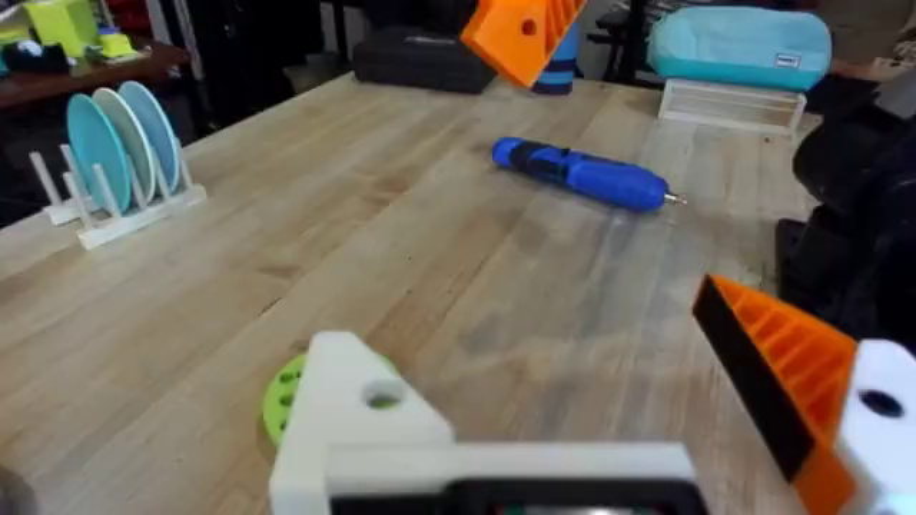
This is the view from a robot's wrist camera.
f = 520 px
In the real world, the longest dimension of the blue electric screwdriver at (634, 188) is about 22.3 cm.
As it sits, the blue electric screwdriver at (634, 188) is 4.1 cm tall.
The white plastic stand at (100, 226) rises 3.3 cm from the tabletop.
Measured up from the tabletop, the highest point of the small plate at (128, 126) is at 11.8 cm.
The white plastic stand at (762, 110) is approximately 5.9 cm in width.
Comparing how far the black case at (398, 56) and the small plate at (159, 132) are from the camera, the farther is the black case.
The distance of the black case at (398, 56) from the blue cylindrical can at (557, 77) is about 26.0 cm.
